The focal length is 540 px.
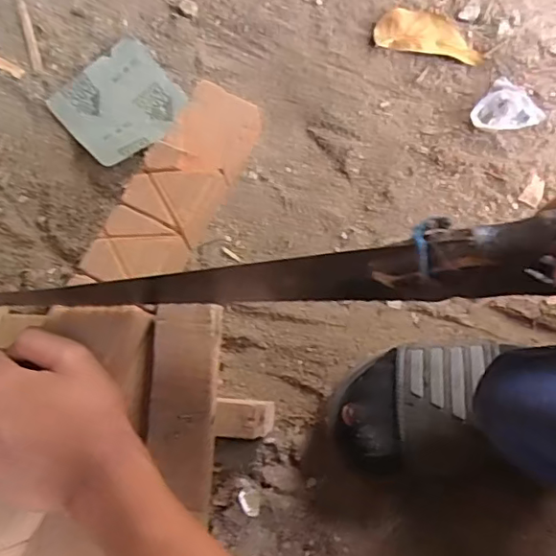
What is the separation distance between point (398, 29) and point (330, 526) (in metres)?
0.47

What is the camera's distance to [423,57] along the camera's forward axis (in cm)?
53.5

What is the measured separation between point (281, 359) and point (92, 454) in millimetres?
226

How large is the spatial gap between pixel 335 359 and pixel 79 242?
0.885ft

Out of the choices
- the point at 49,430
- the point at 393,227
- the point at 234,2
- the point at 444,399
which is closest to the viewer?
the point at 49,430

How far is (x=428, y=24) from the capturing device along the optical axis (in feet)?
1.77

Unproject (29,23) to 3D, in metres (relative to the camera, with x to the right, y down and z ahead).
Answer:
(-0.257, -0.263, 0.562)

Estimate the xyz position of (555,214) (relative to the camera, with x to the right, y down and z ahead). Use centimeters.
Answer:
(12.5, -2.9, 24.5)

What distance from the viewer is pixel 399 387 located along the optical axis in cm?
42.2

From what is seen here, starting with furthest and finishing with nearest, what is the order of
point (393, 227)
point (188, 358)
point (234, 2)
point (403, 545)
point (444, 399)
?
point (234, 2) > point (393, 227) > point (403, 545) > point (444, 399) > point (188, 358)

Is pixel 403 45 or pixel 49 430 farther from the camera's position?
pixel 403 45

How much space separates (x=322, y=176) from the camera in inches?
20.83

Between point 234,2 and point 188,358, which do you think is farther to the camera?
point 234,2

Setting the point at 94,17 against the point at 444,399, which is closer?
the point at 444,399

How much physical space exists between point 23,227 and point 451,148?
420 millimetres

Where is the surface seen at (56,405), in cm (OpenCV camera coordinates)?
(-12.2, 7.0, 29.9)

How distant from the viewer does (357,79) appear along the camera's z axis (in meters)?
0.54

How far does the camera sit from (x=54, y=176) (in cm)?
54.0

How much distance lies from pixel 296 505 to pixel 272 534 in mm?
33

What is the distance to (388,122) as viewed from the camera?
1.746 ft

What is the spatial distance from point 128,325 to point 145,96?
29.1 cm

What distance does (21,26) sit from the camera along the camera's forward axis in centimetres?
56.1

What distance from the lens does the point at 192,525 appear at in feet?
0.87
